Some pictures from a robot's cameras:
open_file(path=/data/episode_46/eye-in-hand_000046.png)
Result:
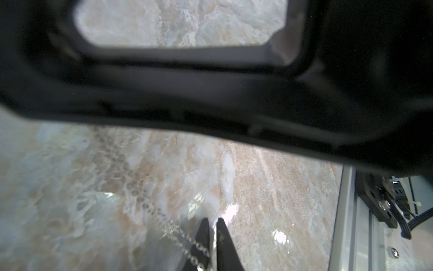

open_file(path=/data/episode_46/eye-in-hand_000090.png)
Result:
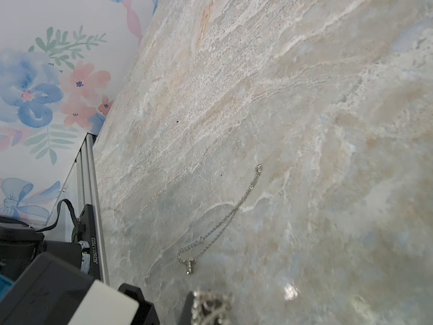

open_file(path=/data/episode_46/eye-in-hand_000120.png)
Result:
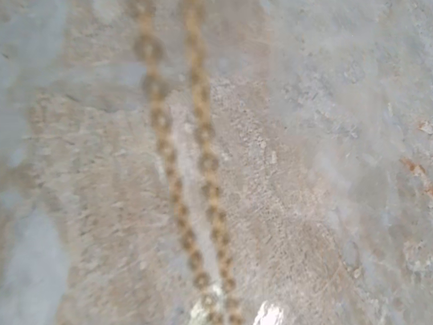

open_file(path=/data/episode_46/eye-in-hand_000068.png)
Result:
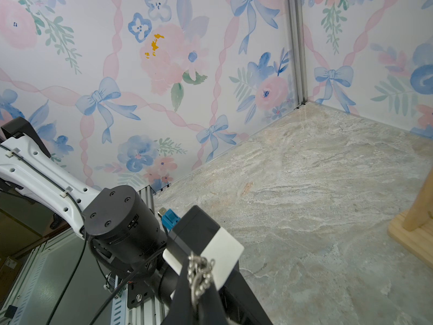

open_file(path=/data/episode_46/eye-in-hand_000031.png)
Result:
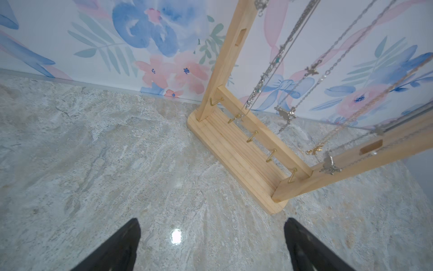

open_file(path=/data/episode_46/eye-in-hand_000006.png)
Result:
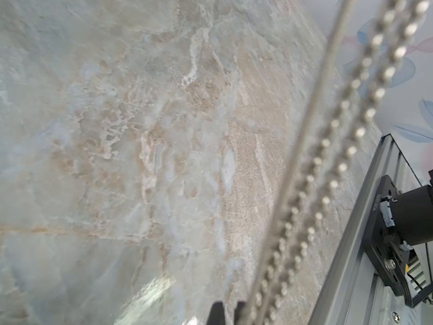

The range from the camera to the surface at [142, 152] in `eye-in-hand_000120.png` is 117 mm.
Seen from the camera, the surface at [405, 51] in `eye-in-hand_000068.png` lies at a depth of 458 mm.
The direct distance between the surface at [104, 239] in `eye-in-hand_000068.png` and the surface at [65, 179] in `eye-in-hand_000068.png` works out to 150 mm.
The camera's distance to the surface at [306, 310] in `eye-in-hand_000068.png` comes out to 329 mm.
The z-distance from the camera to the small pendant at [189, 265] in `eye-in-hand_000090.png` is 229 mm.
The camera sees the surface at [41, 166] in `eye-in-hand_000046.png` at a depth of 74 mm.
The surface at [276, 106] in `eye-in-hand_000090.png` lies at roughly 205 mm from the camera.
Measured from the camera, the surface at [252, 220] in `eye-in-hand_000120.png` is 122 mm away.
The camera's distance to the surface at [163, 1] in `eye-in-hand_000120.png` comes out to 144 mm.
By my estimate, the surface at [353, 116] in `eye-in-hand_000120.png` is 162 mm from the camera.
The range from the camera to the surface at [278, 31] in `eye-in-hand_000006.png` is 405 mm.
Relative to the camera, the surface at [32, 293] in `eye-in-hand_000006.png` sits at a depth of 115 mm.
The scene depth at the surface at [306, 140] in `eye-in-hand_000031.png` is 403 mm.
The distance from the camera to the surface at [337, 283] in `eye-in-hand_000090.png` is 144 mm.
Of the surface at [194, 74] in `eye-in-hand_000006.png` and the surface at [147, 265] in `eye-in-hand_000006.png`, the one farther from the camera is the surface at [194, 74] in `eye-in-hand_000006.png`.
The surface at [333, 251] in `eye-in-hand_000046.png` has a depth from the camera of 145 mm.
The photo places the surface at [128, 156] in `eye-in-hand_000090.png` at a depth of 401 mm.
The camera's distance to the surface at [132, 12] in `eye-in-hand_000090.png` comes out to 525 mm.
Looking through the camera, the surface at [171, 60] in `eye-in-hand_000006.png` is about 223 mm away.
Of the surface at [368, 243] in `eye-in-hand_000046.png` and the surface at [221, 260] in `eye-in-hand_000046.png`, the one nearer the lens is the surface at [221, 260] in `eye-in-hand_000046.png`.
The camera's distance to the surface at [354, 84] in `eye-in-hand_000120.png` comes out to 171 mm.
